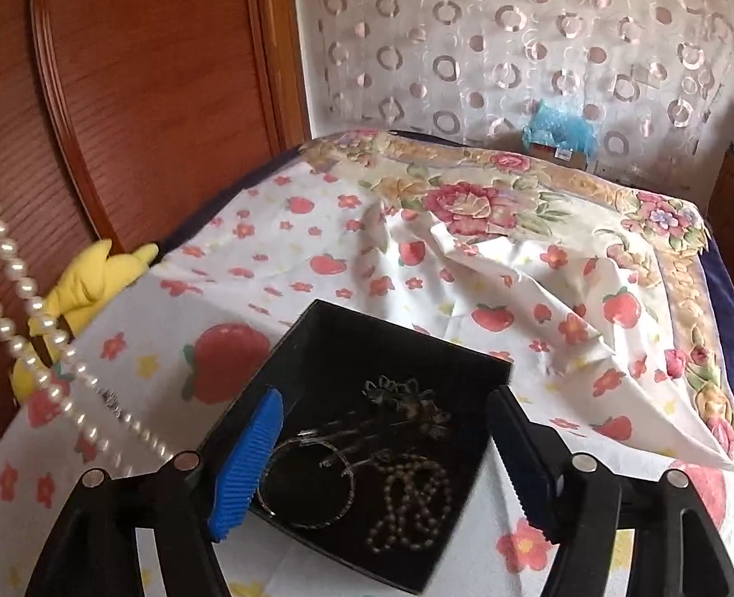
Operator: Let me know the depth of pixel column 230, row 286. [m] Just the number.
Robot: 0.503
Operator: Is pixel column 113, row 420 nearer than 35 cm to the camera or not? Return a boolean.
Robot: true
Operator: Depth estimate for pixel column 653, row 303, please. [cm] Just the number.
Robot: 59.2
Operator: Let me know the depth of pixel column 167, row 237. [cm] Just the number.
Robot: 84.5
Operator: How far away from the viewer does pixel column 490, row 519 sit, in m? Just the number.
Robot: 0.162
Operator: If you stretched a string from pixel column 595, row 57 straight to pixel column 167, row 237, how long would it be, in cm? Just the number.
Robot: 193.0
